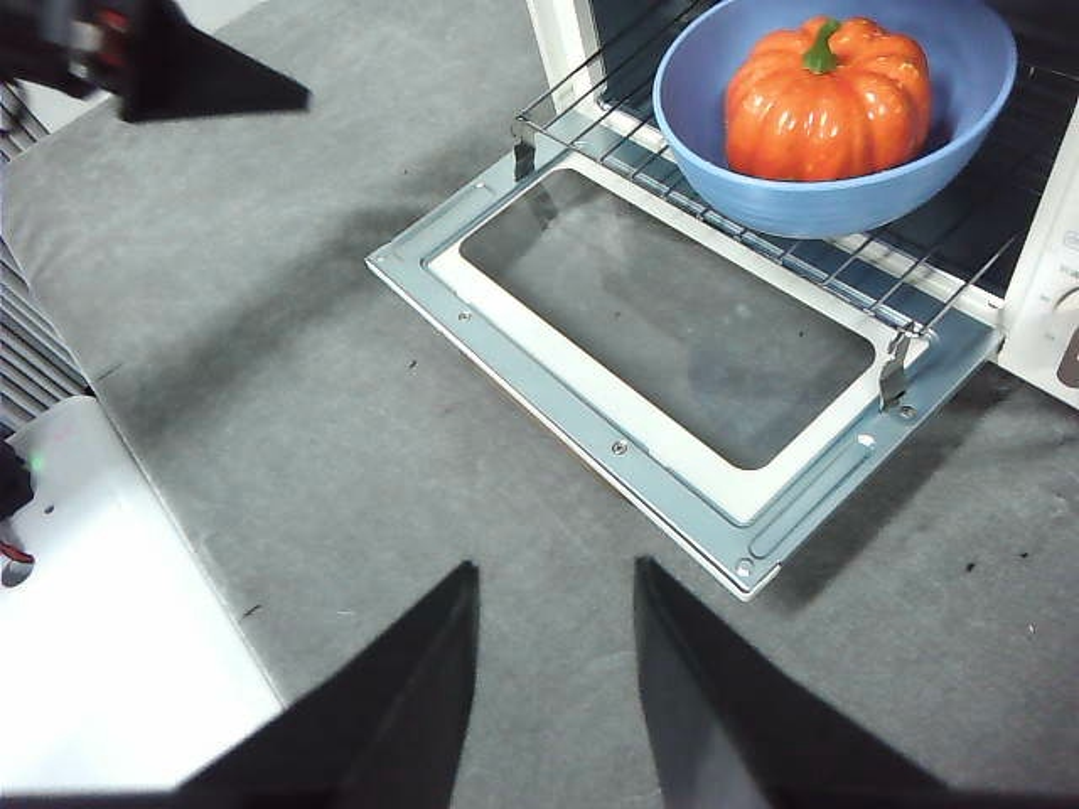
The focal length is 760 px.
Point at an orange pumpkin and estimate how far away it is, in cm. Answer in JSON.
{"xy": [830, 100], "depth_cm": 29.4}
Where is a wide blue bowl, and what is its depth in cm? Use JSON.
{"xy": [968, 42], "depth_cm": 29.9}
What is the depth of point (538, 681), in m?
0.329
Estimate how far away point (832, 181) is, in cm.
30.1
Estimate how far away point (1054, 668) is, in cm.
29.0
